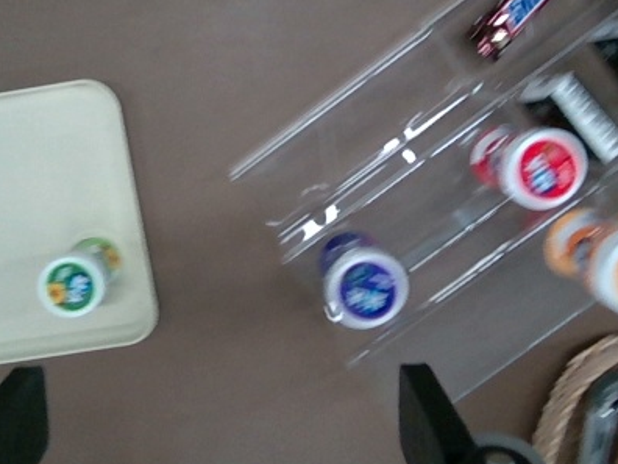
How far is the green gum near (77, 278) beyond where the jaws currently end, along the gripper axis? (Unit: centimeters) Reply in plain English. Along the gripper's pointing direction, the green gum near (77, 278) lies ahead of the fingertips by 35.3 cm.
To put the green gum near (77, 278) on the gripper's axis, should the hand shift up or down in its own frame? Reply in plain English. In gripper coordinates, pointing straight at the green gum near (77, 278) requires the gripper to move down.
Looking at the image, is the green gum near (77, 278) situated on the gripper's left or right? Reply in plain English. Relative to the end effector, the green gum near (77, 278) falls on the left.
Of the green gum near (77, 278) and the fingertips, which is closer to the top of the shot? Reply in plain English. The green gum near (77, 278) is nearer the top of the shot than the fingertips.
